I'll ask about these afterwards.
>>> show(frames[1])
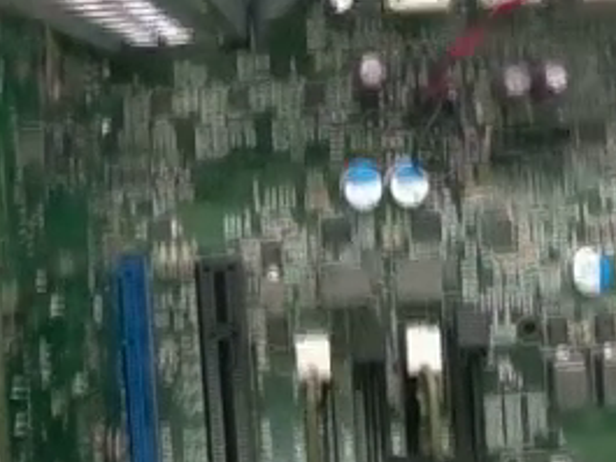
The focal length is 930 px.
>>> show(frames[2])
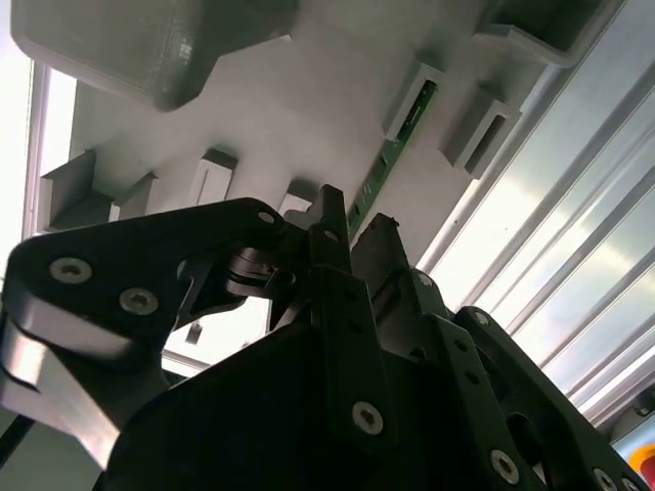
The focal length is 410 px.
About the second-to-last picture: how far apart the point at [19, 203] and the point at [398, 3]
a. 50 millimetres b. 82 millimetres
b
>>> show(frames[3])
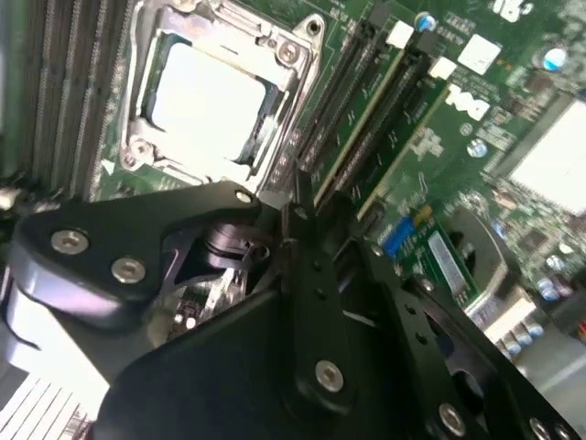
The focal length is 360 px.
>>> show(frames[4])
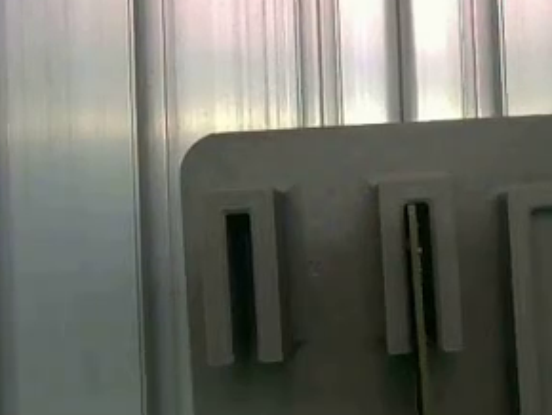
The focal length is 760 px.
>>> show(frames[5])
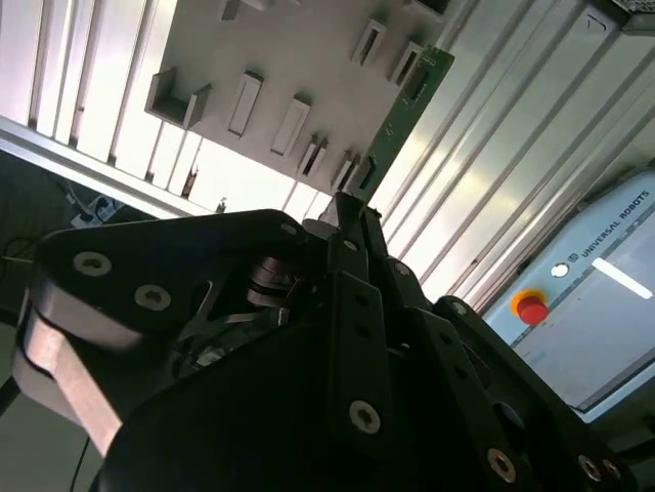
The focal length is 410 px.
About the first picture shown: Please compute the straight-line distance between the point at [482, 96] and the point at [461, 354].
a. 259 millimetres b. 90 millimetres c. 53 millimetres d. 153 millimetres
c
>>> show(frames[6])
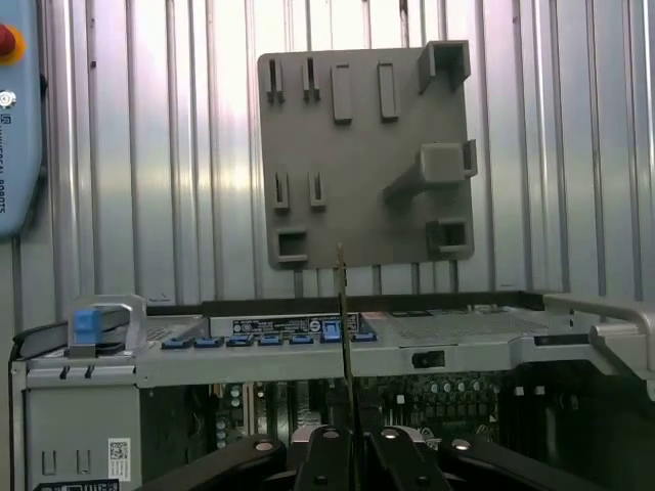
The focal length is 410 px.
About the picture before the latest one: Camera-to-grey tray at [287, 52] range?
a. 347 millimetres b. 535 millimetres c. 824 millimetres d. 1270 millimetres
a
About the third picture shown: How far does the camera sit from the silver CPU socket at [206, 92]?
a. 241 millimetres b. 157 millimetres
b
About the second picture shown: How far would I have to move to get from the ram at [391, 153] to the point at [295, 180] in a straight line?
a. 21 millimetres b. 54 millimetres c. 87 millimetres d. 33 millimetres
b
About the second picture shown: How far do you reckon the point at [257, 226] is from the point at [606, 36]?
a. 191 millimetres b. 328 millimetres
a
